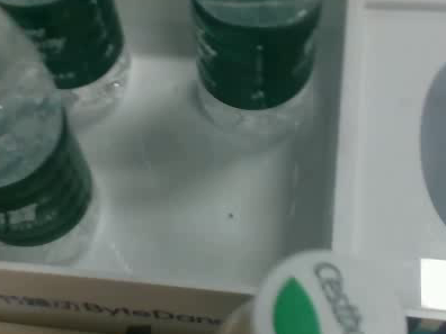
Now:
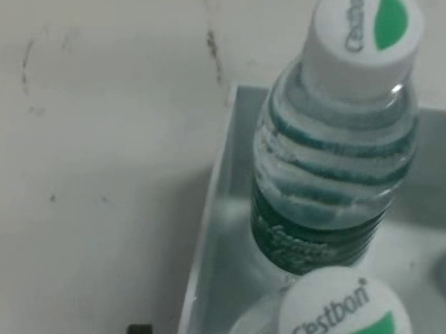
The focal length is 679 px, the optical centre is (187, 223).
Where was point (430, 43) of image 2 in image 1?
out of view
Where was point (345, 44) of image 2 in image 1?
out of view
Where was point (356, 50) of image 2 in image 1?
out of view
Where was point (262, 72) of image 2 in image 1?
out of view
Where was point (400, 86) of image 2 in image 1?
out of view
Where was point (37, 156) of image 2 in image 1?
out of view
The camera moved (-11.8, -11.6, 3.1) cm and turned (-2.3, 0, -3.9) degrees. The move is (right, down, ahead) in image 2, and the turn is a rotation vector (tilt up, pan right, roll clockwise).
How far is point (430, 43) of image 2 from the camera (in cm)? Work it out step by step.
In image 1: out of view, so can't triangulate
Estimated depth ≈ 41.8 cm
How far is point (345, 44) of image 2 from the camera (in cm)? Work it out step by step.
In image 1: out of view, so can't triangulate
Estimated depth ≈ 19.5 cm
